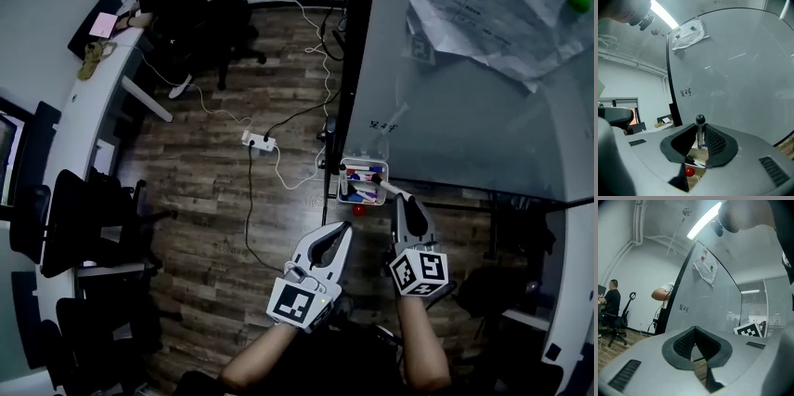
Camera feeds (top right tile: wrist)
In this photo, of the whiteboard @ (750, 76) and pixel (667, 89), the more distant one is pixel (667, 89).
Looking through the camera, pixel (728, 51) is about 0.159 m away.
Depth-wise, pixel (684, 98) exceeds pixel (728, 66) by 0.065 m.
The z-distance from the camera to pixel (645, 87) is 1.848 m.
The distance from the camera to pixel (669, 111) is 2.493 m.
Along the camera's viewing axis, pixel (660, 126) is 1.524 m out.
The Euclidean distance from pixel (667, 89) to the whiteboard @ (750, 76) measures 2.994 m.
